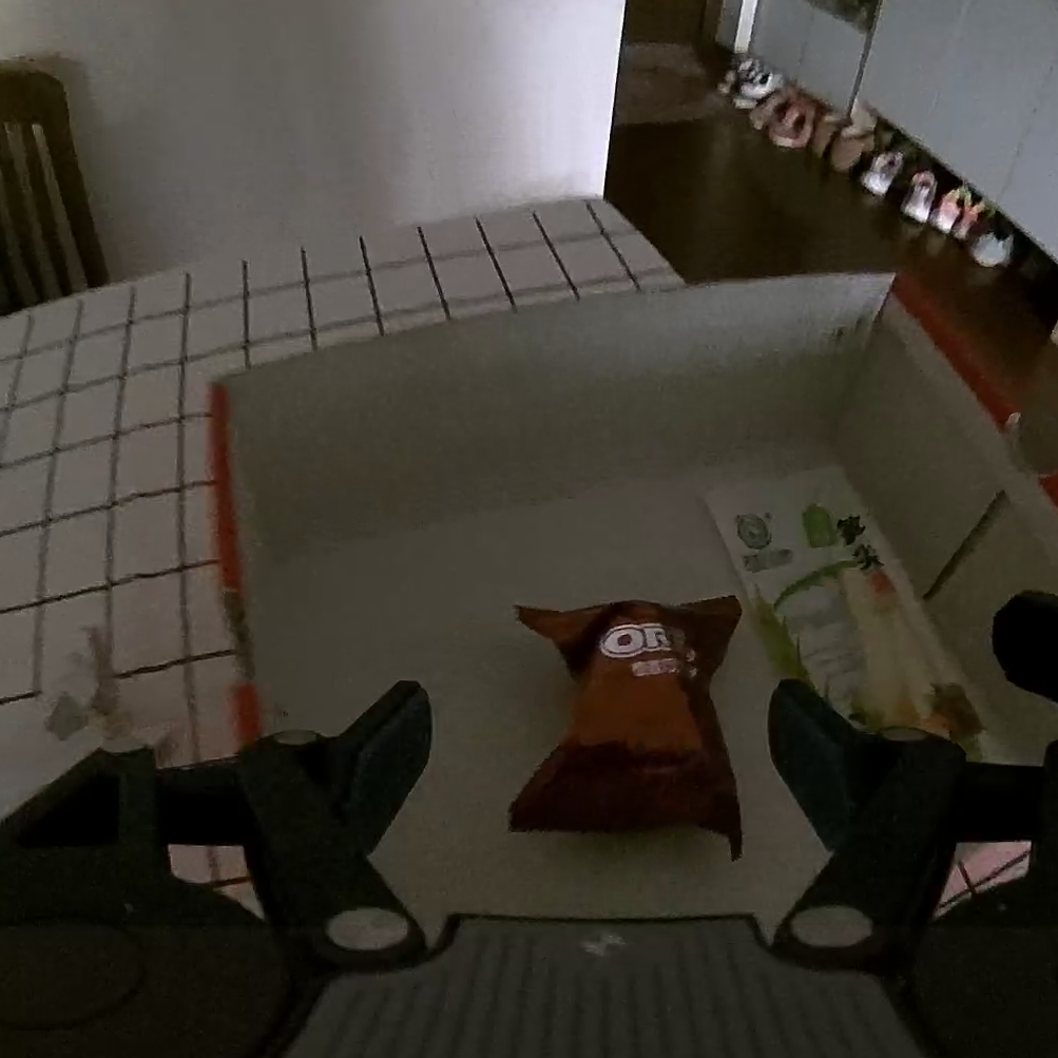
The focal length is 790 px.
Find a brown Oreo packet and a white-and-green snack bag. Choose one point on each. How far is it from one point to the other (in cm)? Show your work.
Brown Oreo packet: at (640, 723), depth ≈ 24.2 cm
White-and-green snack bag: at (832, 606), depth ≈ 32.8 cm
Difference in the image plane ≈ 9.1 cm
Depth difference = 32.8 - 24.2 = 8.6 cm
Straight-line distance = √(difference in the image plane² + depth difference²) = √(9.1² + 8.6²) = 12.5 cm
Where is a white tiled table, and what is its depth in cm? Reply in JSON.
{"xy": [30, 437], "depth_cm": 34.7}
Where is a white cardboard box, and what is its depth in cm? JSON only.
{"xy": [558, 395], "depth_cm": 30.4}
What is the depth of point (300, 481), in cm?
28.6
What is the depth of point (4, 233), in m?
0.806
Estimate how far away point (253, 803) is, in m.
0.080
